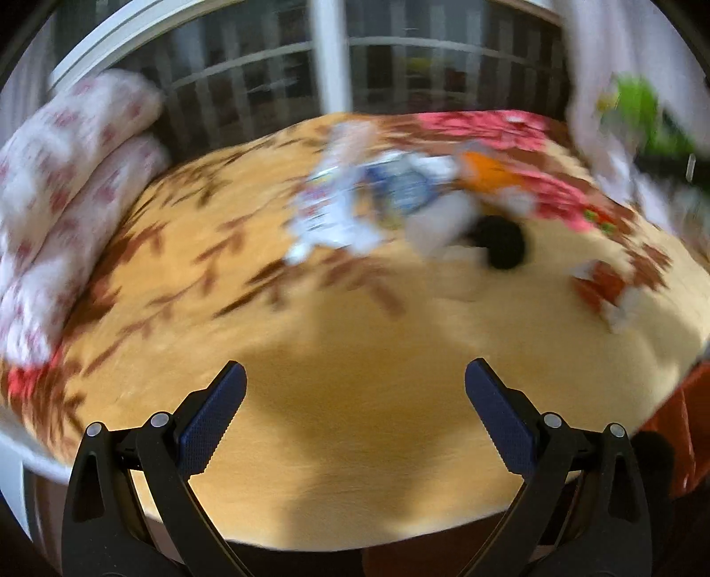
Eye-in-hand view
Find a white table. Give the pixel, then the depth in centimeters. no white table visible
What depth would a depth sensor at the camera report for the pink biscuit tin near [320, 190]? pink biscuit tin not found
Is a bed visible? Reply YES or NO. YES
